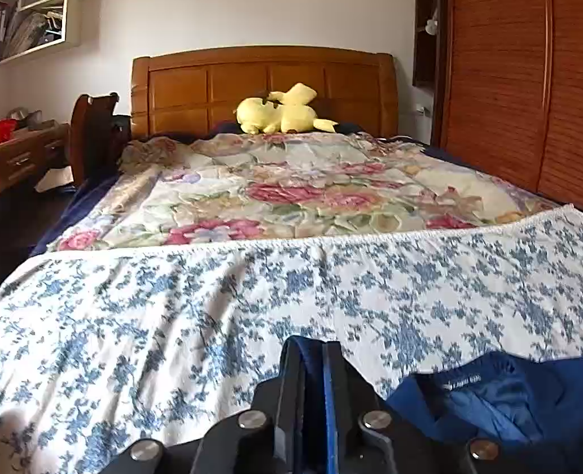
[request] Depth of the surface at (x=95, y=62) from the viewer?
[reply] 153.4 cm
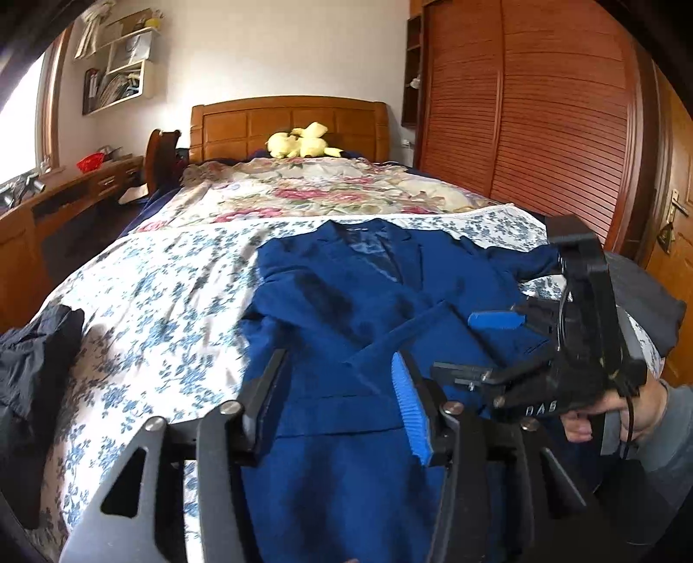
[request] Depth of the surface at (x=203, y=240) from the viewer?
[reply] 57.1 cm
